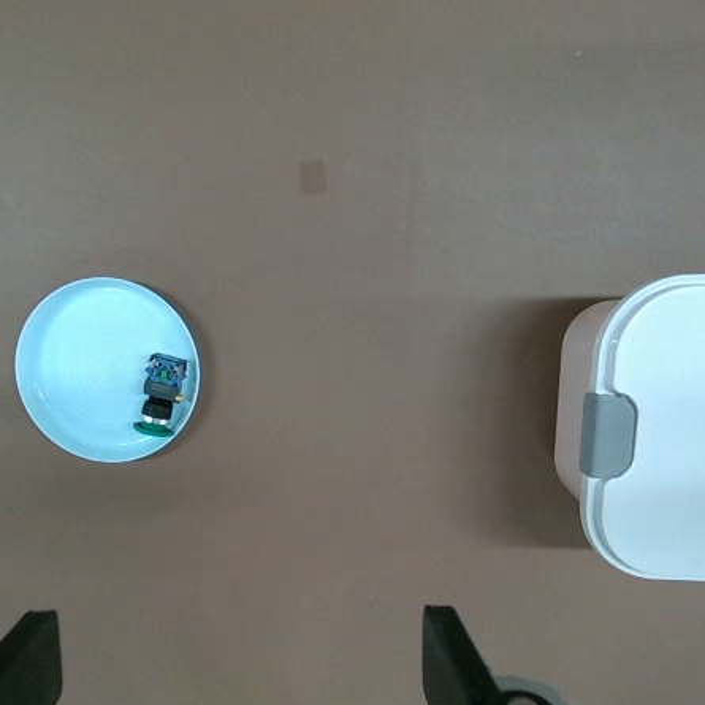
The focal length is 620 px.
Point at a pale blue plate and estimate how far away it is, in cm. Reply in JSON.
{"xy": [75, 373], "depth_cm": 61.8}
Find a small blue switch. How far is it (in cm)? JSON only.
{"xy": [160, 395], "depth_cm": 59.1}
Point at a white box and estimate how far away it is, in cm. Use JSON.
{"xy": [699, 412], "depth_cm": 45.0}
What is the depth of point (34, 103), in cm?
57.8
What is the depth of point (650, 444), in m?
0.455
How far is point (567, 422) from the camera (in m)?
0.541
